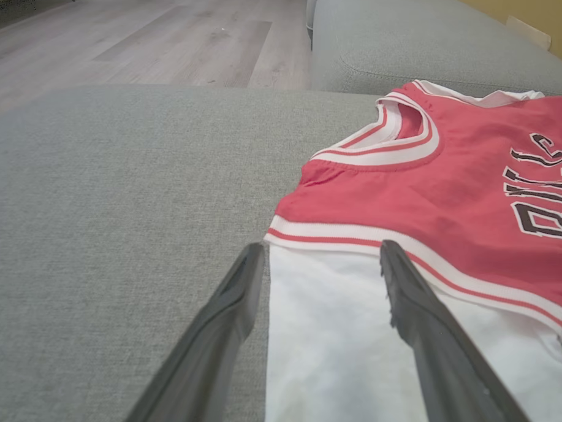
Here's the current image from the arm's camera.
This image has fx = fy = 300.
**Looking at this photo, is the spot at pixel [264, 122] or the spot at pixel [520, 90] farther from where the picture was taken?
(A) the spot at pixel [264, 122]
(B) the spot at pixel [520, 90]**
(B) the spot at pixel [520, 90]

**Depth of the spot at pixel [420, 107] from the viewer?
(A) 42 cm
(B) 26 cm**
(B) 26 cm

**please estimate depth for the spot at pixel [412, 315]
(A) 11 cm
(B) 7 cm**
(B) 7 cm

